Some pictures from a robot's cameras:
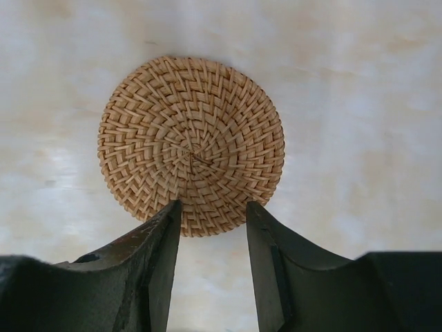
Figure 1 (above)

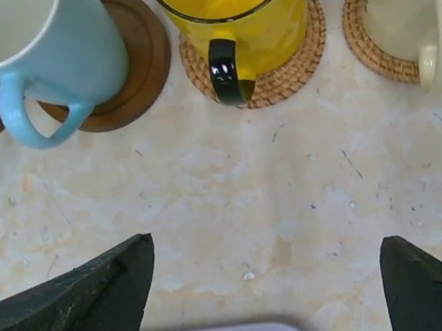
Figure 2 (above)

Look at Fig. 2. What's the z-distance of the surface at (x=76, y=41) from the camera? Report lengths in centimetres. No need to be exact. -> 26
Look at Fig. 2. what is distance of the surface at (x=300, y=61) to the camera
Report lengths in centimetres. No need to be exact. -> 31
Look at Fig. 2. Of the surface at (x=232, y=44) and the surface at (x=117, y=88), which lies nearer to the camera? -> surface at (x=232, y=44)
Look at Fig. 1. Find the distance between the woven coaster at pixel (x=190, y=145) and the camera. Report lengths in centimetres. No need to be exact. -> 14
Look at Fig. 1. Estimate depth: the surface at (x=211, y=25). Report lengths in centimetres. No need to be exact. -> 13
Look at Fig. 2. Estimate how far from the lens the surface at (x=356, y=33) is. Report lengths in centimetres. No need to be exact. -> 31
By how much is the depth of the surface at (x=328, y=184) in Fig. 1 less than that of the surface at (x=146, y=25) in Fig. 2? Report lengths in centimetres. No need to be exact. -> 19
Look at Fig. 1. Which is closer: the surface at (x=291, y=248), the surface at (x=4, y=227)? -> surface at (x=291, y=248)
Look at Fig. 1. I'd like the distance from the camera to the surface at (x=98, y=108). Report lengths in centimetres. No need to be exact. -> 14
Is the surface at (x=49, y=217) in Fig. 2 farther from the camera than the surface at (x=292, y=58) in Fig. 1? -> yep
